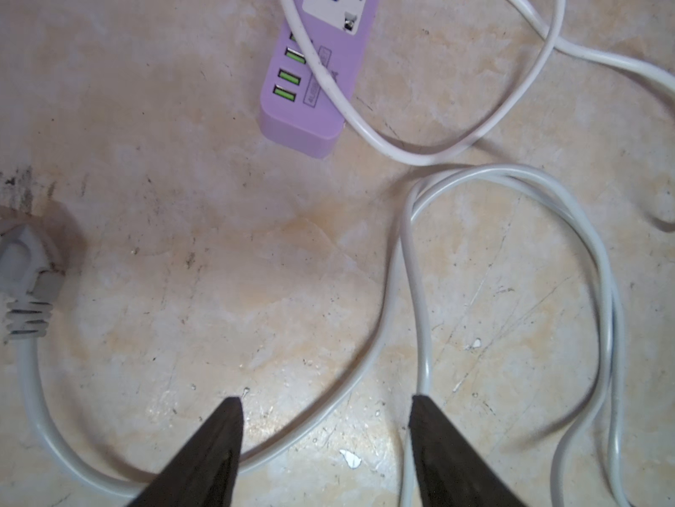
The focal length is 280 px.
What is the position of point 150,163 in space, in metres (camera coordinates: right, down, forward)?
(-0.114, -0.051, 0.168)

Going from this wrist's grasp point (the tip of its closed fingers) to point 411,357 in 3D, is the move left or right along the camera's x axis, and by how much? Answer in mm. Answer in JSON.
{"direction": "right", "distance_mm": 57}

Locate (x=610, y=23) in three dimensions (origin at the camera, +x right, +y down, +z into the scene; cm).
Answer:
(23.7, -18.7, 25.6)

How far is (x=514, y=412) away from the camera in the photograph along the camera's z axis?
0.23 metres

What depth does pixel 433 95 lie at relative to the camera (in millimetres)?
214

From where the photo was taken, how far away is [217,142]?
178 millimetres

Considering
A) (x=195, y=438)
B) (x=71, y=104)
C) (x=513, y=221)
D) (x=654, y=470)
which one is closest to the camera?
(x=195, y=438)

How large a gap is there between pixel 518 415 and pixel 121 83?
0.35 m

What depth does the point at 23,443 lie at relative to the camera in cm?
15.2

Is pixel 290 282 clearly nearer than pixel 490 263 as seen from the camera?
Yes

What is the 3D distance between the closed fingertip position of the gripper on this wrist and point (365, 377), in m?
0.11

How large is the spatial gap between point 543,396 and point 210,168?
0.29 meters

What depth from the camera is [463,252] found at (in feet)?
0.72

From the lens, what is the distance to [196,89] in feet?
0.57

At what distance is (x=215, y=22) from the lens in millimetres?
178

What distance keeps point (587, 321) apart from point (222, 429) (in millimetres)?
290

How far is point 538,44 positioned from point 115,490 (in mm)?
418

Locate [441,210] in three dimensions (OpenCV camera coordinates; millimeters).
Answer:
(77, -30, 214)

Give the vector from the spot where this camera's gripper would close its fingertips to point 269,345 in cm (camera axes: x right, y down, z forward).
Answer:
(-4.0, 0.6, 8.8)

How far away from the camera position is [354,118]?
6.38 inches

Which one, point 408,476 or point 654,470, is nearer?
point 408,476

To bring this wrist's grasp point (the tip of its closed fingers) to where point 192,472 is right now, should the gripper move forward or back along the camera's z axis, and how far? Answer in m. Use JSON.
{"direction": "back", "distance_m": 0.032}

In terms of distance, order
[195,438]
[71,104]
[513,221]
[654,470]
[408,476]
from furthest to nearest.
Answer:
[654,470]
[513,221]
[408,476]
[71,104]
[195,438]

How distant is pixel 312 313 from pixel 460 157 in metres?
0.15

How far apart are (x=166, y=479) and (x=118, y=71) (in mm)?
205

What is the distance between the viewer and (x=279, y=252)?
0.610 feet

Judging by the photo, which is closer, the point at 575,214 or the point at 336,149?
the point at 336,149
